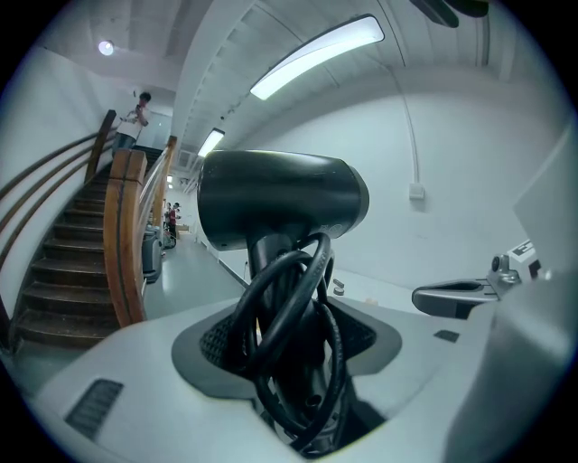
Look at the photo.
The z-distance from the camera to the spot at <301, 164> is 10 cm.
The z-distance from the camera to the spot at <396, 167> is 76 cm.
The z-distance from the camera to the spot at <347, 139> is 103 cm.
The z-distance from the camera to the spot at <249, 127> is 210 cm.
